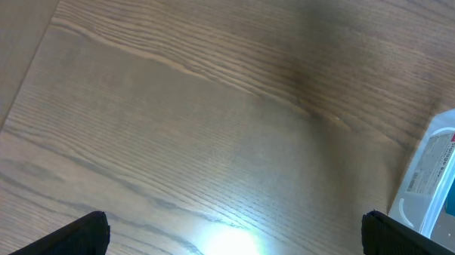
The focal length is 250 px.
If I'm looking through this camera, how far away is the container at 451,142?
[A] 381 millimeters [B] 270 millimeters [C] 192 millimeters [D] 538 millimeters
B
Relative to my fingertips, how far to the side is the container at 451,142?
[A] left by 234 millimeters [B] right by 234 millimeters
B
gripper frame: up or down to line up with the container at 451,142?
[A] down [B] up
A
